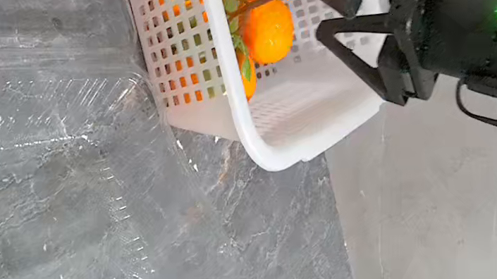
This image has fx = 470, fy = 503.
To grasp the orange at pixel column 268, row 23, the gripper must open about 41 millimeters.
